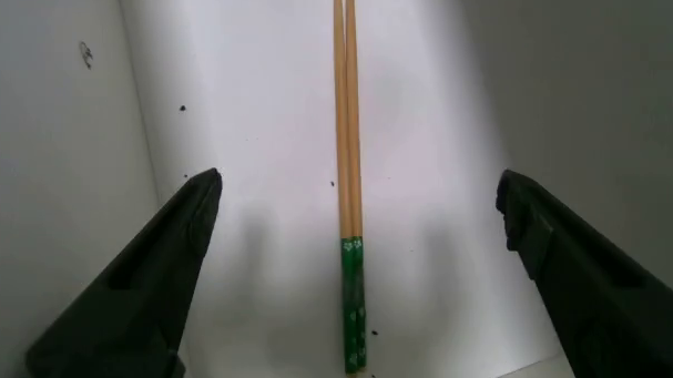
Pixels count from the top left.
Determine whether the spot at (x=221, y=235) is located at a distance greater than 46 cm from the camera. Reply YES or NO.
NO
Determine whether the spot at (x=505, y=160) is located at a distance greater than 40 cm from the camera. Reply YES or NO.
NO
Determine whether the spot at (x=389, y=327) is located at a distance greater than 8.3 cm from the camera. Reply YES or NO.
YES
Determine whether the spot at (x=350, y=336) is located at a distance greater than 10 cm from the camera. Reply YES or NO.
YES
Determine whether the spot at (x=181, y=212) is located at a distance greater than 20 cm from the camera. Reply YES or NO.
NO
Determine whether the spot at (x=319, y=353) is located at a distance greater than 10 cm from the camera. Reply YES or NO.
YES
